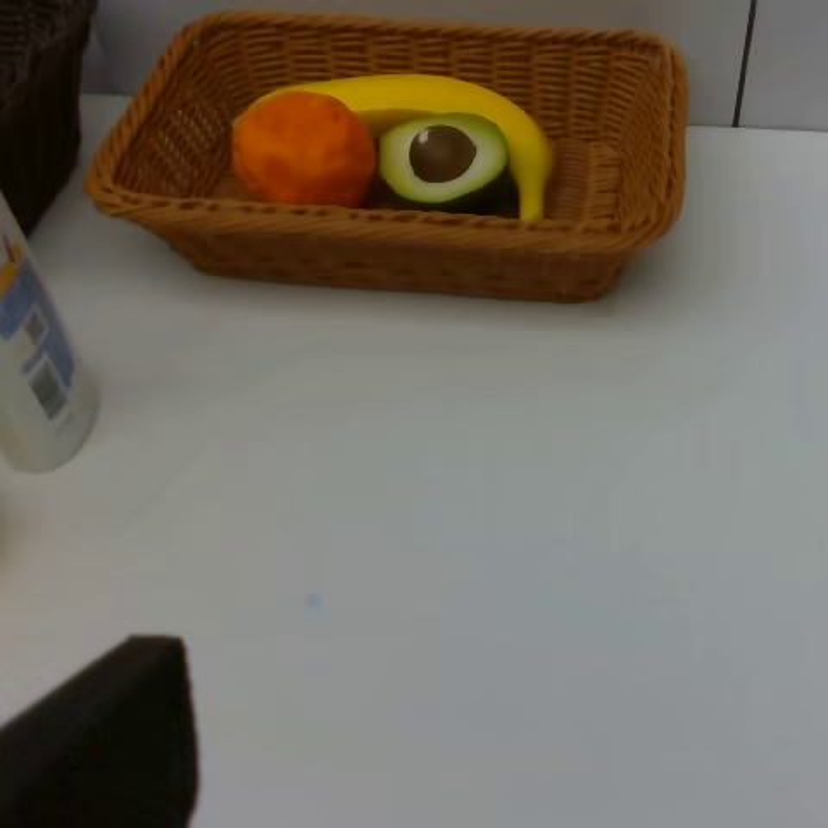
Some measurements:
How far are the tips of the gripper jaws from the white bottle at pixel <37, 373> in mm? Leave out the unit. Answer: 405
